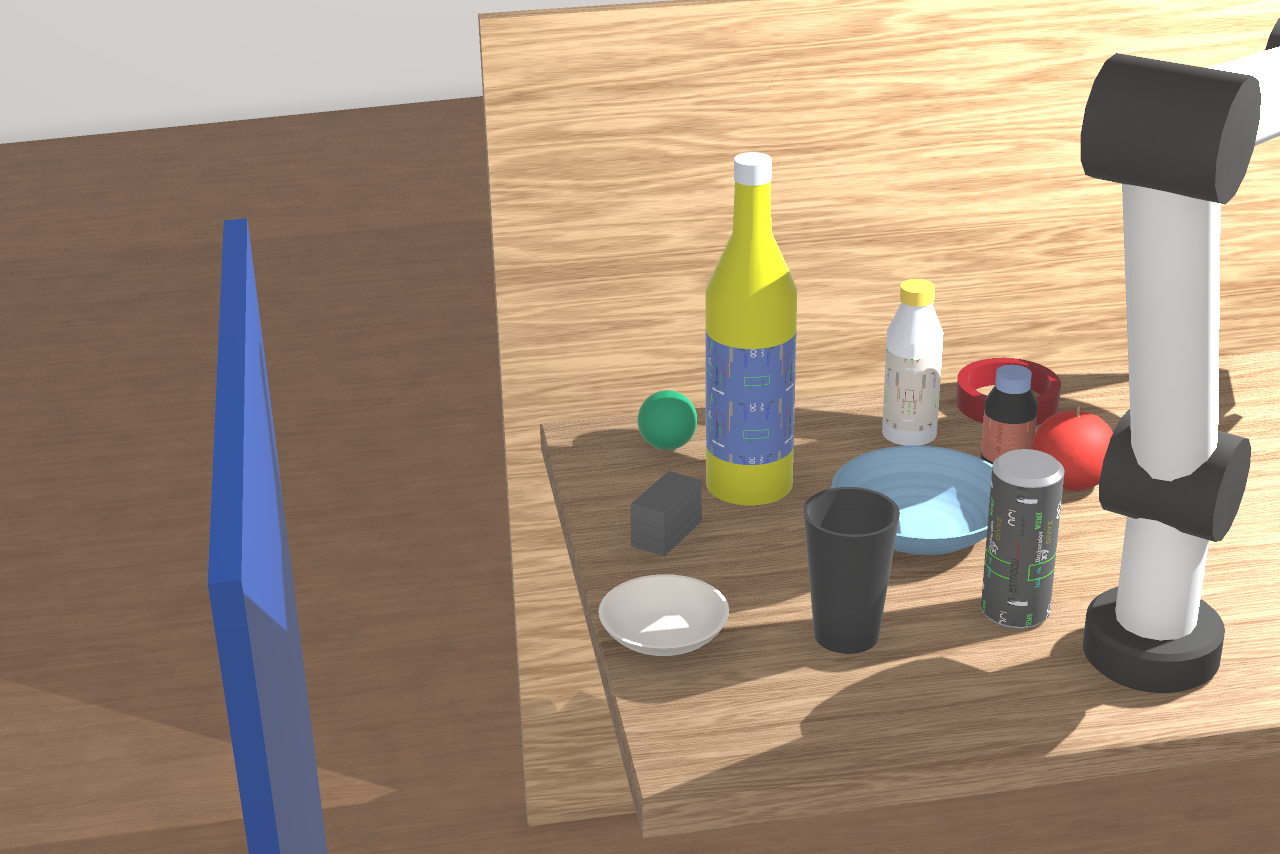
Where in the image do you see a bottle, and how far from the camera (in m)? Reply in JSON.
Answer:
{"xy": [1009, 413], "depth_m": 1.643}

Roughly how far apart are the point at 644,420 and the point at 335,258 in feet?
7.596

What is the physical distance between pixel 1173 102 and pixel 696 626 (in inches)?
22.37

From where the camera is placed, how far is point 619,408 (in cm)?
211.2

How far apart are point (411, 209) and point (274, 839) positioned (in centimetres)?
298.8

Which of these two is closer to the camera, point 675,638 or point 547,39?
point 675,638

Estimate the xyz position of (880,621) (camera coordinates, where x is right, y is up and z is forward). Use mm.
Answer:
(182, -148, 1453)

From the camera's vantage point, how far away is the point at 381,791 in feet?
7.989

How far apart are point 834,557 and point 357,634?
1458 millimetres

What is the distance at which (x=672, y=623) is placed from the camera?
4.871 feet

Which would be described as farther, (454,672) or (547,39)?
(454,672)

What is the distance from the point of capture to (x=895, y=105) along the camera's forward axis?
1.997m

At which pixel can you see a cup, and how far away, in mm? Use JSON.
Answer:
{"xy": [849, 564], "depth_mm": 1404}

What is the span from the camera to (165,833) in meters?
2.372

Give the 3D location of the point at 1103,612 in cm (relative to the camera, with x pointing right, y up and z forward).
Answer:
(34.7, -13.9, 143.3)

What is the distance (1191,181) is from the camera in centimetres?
112.0

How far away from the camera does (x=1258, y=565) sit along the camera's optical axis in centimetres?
154.8

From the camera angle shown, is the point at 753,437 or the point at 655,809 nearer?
the point at 655,809

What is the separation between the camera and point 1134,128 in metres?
1.125
